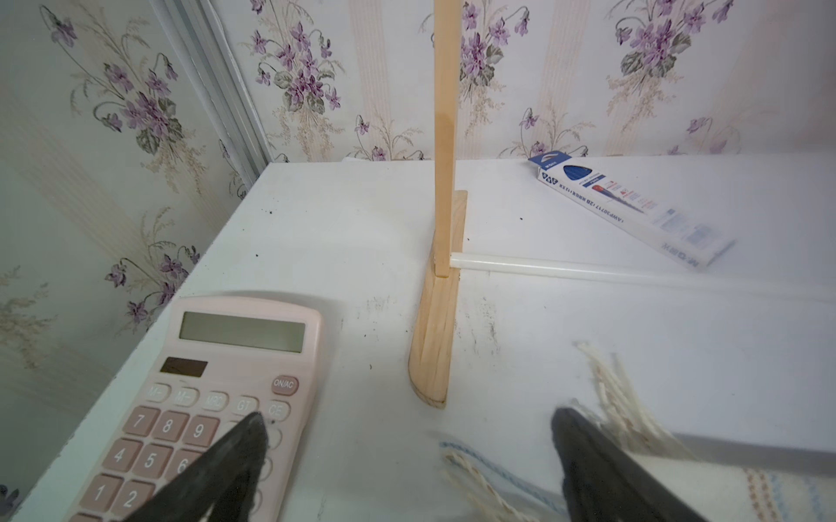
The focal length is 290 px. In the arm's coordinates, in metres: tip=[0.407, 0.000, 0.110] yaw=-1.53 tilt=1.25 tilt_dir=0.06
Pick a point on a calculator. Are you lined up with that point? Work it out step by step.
Calculator: pixel (236, 361)
Where the gripper would land if it went straight down: (421, 487)
Gap right in the picture ≈ -0.125 m
Gap up in the picture ≈ 0.062 m
Picture right, in the arm's axes = (cos(yaw), sin(yaw)) = (cos(-1.53), sin(-1.53)) = (0.041, -0.999)
Picture up, in the arm's axes = (-sin(yaw), cos(yaw)) = (0.999, 0.041)
Move = gap right × picture right + gap up × picture up = -0.125 × (0.041, -0.999) + 0.062 × (0.999, 0.041) = (0.057, 0.127) m
Goal = tip + move = (0.407, 0.000) + (0.057, 0.127) = (0.464, 0.127) m
Distance to move = √(0.057² + 0.127²) = 0.139 m
Lined up (within 0.02 m)? 0.139 ≥ 0.02, so no
